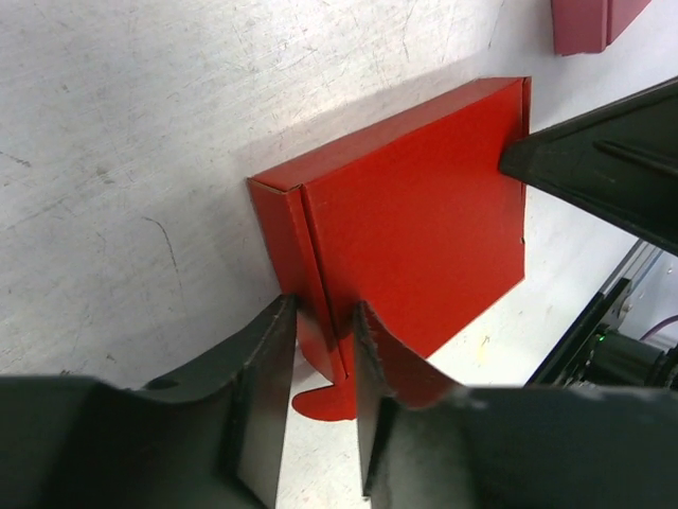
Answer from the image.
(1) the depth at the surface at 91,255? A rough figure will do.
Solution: Depth: 0.11 meters.
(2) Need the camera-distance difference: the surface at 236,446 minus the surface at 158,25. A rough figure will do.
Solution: My estimate is -0.04 meters.
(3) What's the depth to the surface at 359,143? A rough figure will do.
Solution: 0.14 meters.
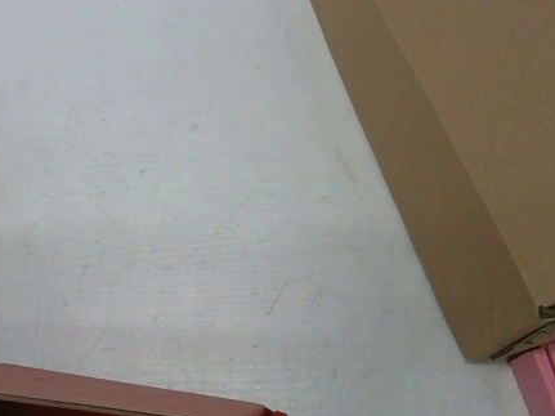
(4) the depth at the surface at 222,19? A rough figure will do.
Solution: Depth: 0.33 meters.
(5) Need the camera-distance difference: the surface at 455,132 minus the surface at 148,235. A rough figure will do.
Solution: My estimate is -0.05 meters.
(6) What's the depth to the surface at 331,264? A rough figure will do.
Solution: 0.24 meters.
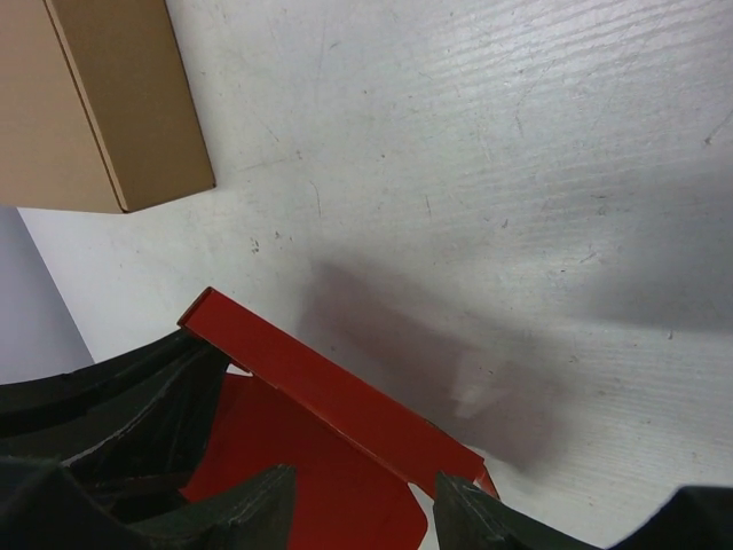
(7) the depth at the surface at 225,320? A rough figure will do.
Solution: Depth: 0.20 meters.
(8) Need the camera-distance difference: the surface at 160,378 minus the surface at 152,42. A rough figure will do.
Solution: My estimate is -0.03 meters.
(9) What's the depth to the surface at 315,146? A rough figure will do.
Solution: 0.22 meters.
